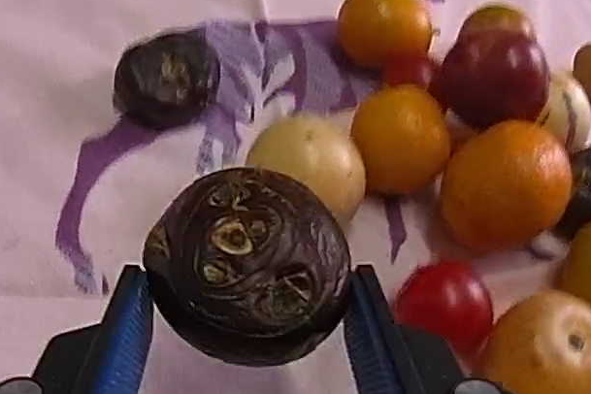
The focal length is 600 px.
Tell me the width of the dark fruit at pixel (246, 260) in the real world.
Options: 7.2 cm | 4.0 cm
4.0 cm
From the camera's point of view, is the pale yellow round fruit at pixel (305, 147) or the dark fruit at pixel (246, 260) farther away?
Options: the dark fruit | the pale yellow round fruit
the pale yellow round fruit
